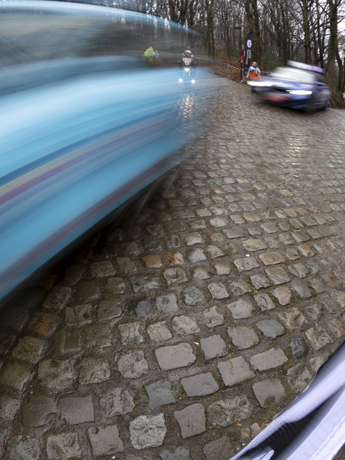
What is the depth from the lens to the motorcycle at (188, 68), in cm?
464.1
